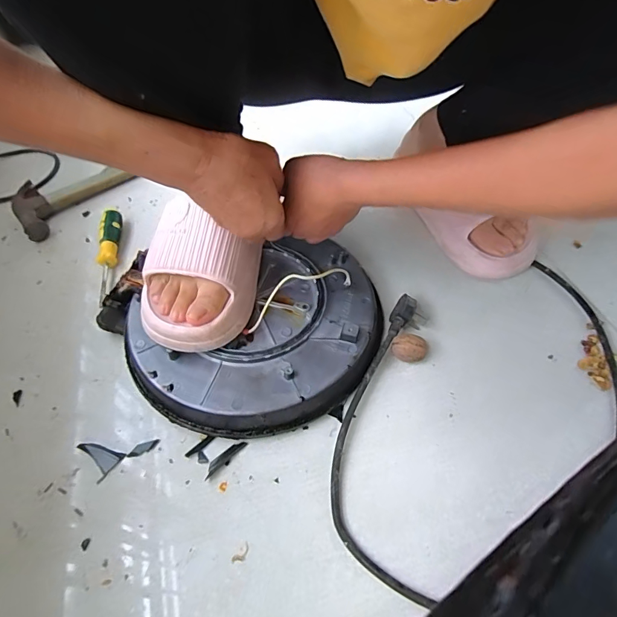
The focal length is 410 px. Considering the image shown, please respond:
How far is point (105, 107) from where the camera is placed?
239mm

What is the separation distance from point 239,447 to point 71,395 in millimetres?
196

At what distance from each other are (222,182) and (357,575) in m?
0.316

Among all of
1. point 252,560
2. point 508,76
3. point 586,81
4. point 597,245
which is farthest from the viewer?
point 597,245

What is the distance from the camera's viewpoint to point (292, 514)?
346 millimetres

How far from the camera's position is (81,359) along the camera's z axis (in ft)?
1.496

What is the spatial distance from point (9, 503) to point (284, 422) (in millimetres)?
258

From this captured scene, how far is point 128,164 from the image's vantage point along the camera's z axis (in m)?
0.258

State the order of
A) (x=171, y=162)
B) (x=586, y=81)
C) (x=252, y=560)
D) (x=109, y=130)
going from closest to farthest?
(x=109, y=130) < (x=171, y=162) < (x=252, y=560) < (x=586, y=81)

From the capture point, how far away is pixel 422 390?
0.408 metres

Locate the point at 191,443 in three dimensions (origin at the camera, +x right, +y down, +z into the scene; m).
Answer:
(-0.112, 0.128, 0.387)

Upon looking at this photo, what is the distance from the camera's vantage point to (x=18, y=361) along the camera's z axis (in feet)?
1.518

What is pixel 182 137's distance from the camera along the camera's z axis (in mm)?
267

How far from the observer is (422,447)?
0.375 meters

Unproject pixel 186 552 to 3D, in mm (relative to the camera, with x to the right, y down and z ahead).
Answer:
(-100, 200, 333)

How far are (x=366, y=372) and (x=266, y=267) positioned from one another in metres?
0.168

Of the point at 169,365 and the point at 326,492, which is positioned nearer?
the point at 326,492

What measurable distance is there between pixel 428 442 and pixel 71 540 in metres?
0.321

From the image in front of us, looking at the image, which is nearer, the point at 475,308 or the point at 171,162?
the point at 171,162

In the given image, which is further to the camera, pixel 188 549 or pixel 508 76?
pixel 508 76

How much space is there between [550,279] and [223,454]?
1.369ft

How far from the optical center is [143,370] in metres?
0.393

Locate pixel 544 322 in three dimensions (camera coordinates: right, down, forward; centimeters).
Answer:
(26.3, 1.5, 45.3)
